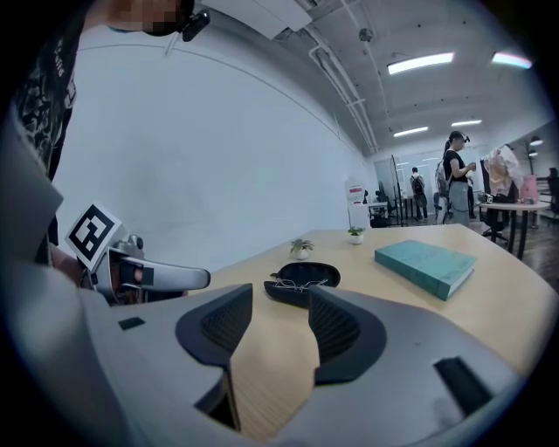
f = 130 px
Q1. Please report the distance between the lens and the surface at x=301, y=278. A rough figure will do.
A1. ~35 centimetres

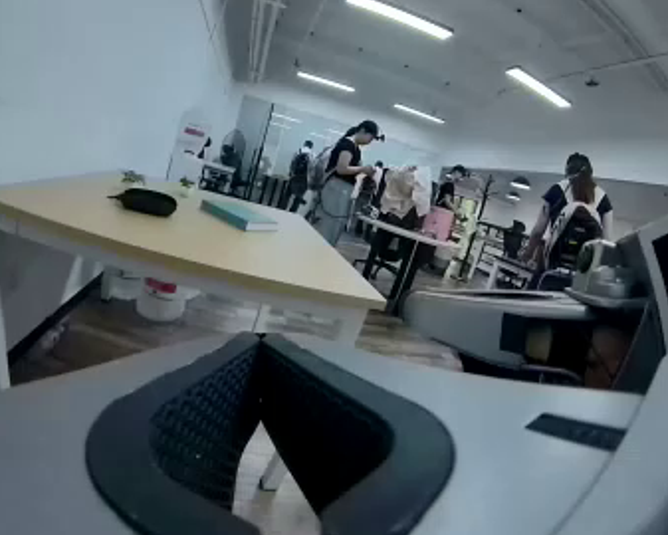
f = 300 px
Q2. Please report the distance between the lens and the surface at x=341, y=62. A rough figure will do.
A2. ~455 centimetres

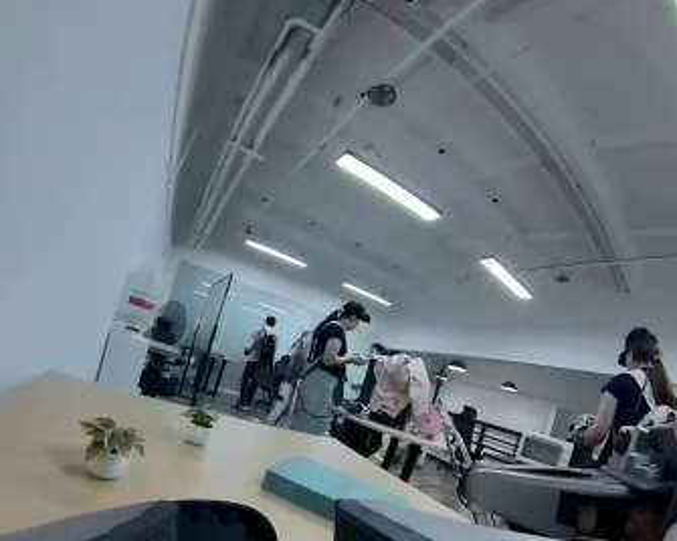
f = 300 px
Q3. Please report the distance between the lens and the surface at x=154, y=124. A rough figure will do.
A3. ~128 centimetres

